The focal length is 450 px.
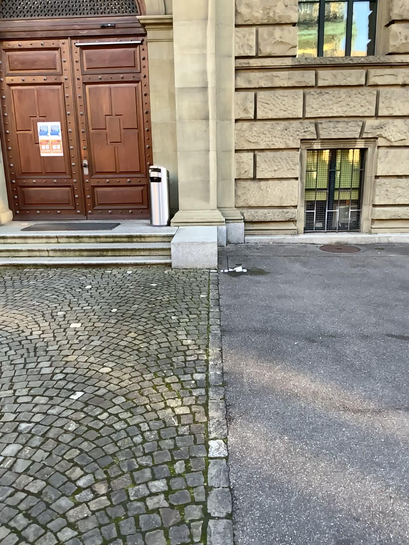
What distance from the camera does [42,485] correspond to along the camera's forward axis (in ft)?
7.62

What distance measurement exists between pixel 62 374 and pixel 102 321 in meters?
1.08

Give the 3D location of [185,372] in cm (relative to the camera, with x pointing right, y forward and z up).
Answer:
(-14, 346, -81)

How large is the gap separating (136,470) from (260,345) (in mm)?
1788

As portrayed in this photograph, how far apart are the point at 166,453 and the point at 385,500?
114 centimetres

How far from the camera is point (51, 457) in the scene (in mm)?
2520

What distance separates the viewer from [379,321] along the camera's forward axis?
439 centimetres

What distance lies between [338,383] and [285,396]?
446 mm

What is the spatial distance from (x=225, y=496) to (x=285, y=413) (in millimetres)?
810

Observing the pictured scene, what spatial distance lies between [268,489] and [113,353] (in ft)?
6.33

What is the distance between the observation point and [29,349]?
3.90 meters

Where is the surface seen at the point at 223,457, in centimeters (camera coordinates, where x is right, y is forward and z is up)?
(11, 249, -105)

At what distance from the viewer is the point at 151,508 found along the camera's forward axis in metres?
2.15

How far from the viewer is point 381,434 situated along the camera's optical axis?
2.66 metres

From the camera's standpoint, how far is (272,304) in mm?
4906

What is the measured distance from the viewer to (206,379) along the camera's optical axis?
336cm

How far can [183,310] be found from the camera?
15.5 ft

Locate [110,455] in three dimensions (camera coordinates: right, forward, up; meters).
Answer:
(-0.52, 2.52, -1.05)
